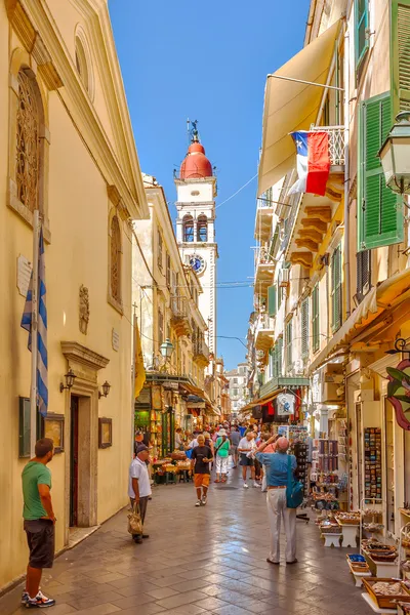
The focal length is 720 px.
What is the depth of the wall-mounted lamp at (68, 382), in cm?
1057.8
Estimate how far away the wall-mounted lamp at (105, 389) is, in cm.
1353.5
